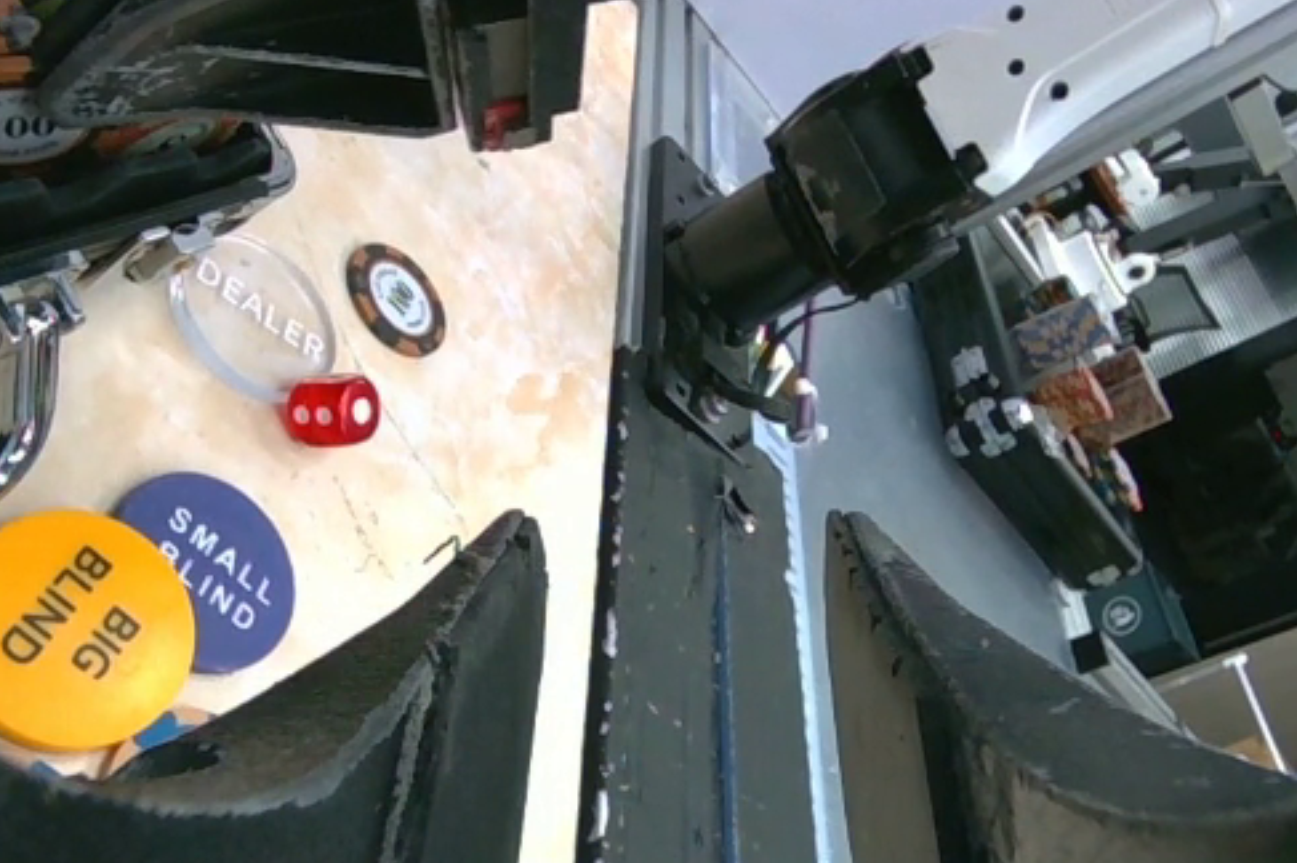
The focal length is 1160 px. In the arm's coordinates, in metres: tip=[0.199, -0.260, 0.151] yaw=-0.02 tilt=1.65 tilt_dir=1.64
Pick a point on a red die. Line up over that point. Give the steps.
Red die: at (328, 414)
Where the gripper would land: (109, 853)
Error right in the picture ≈ 0.010 m
Error up in the picture ≈ 0.118 m
Picture right, in the arm's axes = (cos(yaw), sin(yaw)) = (cos(-0.02), sin(-0.02)) = (1.000, -0.020)
Picture up, in the arm's axes = (-sin(yaw), cos(yaw)) = (0.020, 1.000)
Move = error right × picture right + error up × picture up = 0.010 × (1.000, -0.020) + 0.118 × (0.020, 1.000) = (0.012, 0.118) m
Target = tip + move = (0.199, -0.260) + (0.012, 0.118) = (0.211, -0.142) m
Length of the move = √(0.012² + 0.118²) = 0.119 m
Already lined up (within 0.02 m)? 0.119 ≥ 0.02, so no
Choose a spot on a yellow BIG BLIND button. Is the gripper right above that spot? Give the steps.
Yellow BIG BLIND button: at (62, 600)
Where the gripper would land: (109, 853)
Error right in the picture ≈ -0.029 m
Error up in the picture ≈ 0.039 m
Picture right, in the arm's axes = (cos(yaw), sin(yaw)) = (cos(-0.02), sin(-0.02)) = (1.000, -0.020)
Picture up, in the arm's axes = (-sin(yaw), cos(yaw)) = (0.020, 1.000)
Move = error right × picture right + error up × picture up = -0.029 × (1.000, -0.020) + 0.039 × (0.020, 1.000) = (-0.028, 0.040) m
Target = tip + move = (0.199, -0.260) + (-0.028, 0.040) = (0.171, -0.220) m
Length of the move = √((-0.028)² + 0.040²) = 0.049 m
Lined up (within 0.02 m)? 0.049 ≥ 0.02, so no
